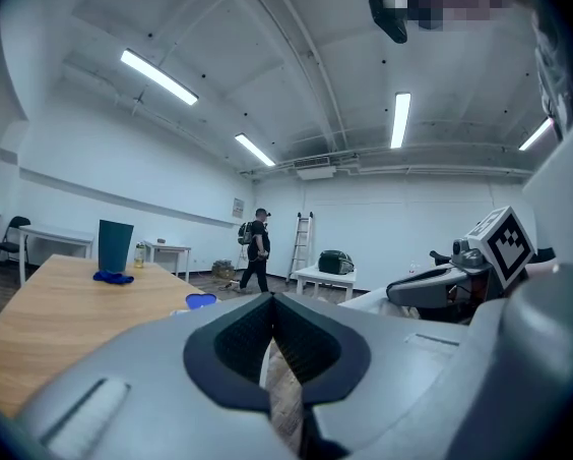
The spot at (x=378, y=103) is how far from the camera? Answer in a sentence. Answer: The spot at (x=378, y=103) lies at roughly 2.05 metres from the camera.
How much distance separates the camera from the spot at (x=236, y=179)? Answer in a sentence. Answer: Looking through the camera, the spot at (x=236, y=179) is about 4.24 metres away.
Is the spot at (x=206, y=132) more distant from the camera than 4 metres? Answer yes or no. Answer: no
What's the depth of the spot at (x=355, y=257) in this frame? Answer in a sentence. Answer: Relative to the camera, the spot at (x=355, y=257) sits at a depth of 3.44 metres.
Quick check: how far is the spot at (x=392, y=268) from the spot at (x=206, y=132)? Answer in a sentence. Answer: The Euclidean distance from the spot at (x=392, y=268) to the spot at (x=206, y=132) measures 5.12 metres.
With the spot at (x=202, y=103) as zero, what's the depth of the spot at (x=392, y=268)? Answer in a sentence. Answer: The spot at (x=392, y=268) sits deeper in the scene than the spot at (x=202, y=103), by 1.09 metres.
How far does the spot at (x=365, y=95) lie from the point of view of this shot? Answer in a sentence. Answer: The spot at (x=365, y=95) sits 1.94 metres from the camera.
